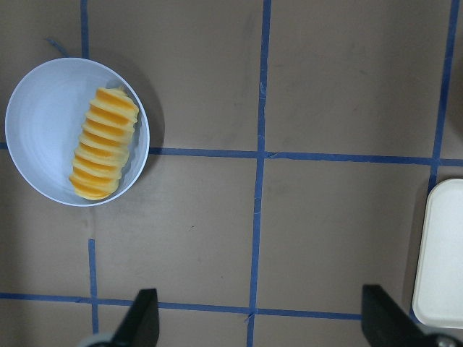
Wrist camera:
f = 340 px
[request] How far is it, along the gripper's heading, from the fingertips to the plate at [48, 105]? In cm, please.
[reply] 31.2 cm
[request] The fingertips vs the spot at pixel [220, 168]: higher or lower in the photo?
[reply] lower
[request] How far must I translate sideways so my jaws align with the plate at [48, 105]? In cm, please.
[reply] 26.8 cm to the left
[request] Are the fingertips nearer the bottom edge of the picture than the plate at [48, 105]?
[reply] yes
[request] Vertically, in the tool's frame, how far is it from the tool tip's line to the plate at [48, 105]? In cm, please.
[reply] 12.1 cm up
